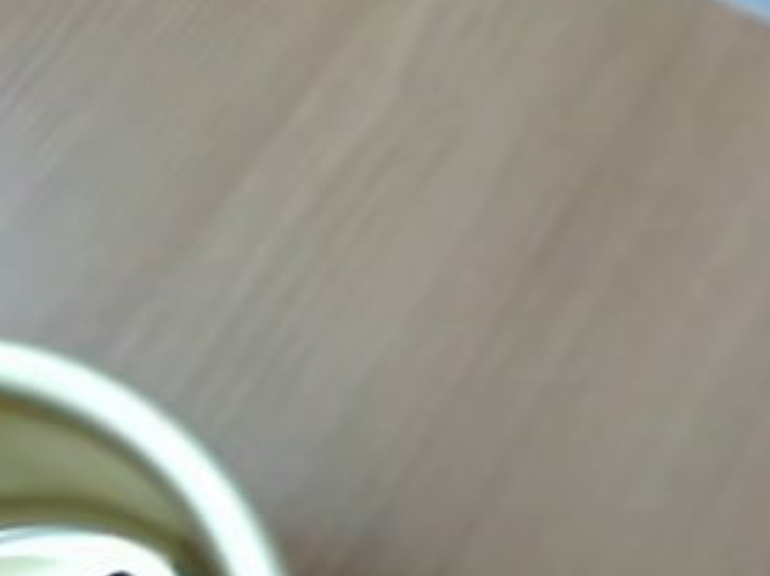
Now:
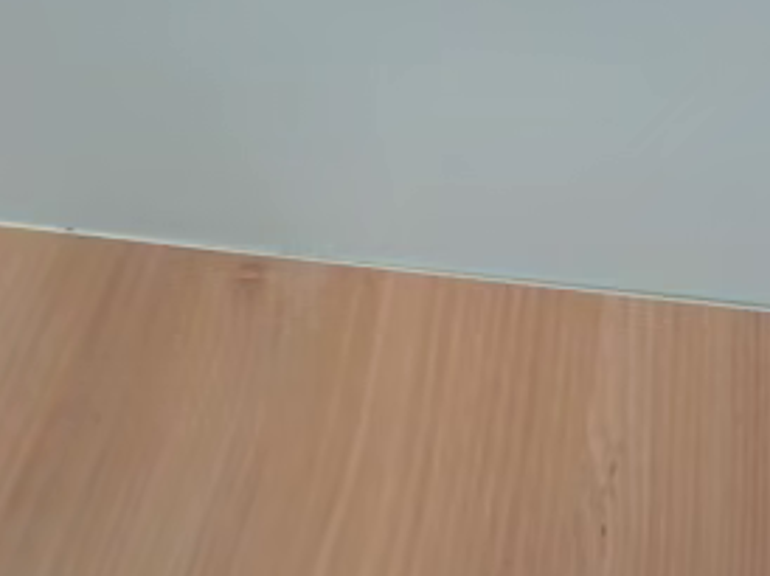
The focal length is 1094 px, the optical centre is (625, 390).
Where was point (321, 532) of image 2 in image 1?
out of view
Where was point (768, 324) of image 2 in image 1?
out of view
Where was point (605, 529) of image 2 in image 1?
out of view
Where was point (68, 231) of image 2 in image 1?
out of view
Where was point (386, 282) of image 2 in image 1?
out of view
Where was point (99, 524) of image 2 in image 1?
[628, 316]
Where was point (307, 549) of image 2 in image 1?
out of view
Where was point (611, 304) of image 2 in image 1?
out of view
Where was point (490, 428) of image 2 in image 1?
out of view
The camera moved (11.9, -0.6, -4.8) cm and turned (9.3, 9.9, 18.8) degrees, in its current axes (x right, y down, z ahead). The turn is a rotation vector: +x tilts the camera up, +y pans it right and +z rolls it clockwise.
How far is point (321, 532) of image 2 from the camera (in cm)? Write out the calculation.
Same point in image 1: out of view, so can't triangulate
Depth ≈ 35.0 cm
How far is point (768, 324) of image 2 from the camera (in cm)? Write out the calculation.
Same point in image 1: out of view, so can't triangulate
Depth ≈ 40.4 cm
